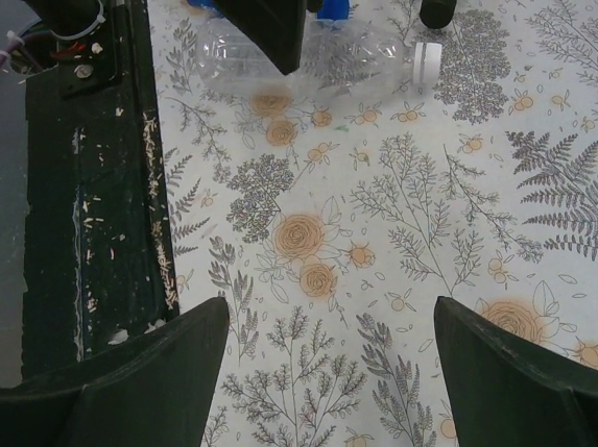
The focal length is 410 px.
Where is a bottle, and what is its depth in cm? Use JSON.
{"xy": [351, 56], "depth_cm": 39.3}
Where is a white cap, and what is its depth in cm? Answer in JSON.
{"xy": [428, 52], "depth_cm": 32.1}
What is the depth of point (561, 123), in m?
0.330
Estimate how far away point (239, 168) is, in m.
0.368
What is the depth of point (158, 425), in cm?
9.1
